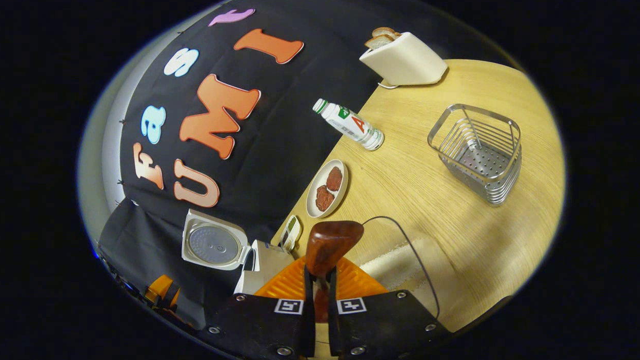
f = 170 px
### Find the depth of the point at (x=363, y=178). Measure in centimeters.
around 41.2 cm

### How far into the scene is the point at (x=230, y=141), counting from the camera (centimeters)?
around 64.0 cm

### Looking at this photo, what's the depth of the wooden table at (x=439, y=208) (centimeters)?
around 19.6 cm

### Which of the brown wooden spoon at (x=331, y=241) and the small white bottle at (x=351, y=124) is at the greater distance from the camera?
the small white bottle

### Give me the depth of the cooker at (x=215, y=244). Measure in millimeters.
around 464 mm

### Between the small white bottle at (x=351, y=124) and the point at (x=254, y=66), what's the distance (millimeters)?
around 524 mm

